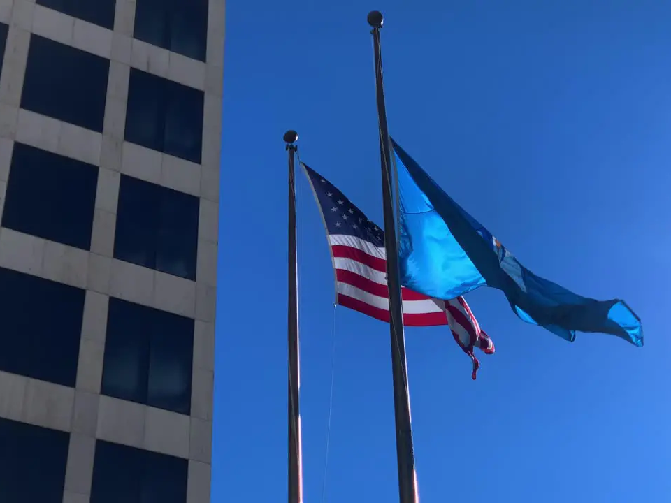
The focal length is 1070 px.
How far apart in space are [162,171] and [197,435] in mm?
7276

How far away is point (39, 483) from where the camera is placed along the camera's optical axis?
2158 cm

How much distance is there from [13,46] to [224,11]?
7.34m

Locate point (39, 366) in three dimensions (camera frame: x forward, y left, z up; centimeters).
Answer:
(2291, 638, -248)

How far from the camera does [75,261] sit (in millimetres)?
24724

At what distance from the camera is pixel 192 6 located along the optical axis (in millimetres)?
31378

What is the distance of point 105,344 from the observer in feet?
79.1

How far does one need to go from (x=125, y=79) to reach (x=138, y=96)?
56cm

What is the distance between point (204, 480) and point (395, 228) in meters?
8.23

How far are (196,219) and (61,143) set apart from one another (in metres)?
3.86

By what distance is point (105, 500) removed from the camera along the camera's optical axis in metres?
22.3

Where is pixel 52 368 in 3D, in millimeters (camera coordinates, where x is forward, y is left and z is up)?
(23020, 6134, -2534)

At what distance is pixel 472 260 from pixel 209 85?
43.1ft

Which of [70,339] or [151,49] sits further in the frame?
[151,49]

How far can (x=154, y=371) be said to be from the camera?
24.5 meters

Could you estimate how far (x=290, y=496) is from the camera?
17959 millimetres

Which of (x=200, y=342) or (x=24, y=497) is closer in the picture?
(x=24, y=497)

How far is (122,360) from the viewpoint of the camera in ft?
79.2

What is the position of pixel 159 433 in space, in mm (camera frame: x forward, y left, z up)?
(23647, 3902, -4042)

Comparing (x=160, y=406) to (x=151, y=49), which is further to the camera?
(x=151, y=49)

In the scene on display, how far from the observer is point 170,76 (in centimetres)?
2953
